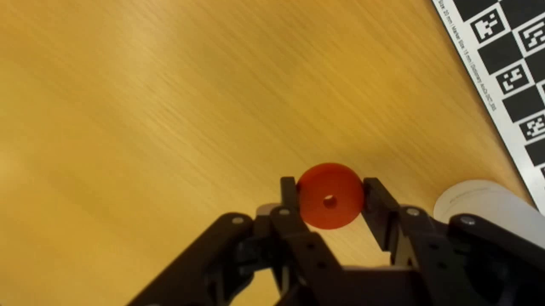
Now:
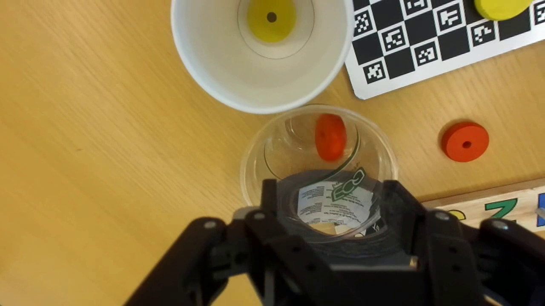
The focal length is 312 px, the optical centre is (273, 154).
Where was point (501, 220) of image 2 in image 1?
on the gripper
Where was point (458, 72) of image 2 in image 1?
out of view
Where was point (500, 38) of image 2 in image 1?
out of view
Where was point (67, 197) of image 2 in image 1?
out of view
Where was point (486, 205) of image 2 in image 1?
out of view
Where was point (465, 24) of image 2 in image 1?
out of view
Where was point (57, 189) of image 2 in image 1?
out of view
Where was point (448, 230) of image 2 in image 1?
on the gripper
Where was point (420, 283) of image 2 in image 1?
on the gripper
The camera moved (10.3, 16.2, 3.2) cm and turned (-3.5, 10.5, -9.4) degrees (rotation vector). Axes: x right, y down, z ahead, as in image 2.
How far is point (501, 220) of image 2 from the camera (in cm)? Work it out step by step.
In image 1: it moves with the camera, so can't triangulate
Estimated depth ~ 11.8 cm
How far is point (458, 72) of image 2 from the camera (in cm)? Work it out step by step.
In image 1: out of view, so can't triangulate
Estimated depth ~ 25.9 cm
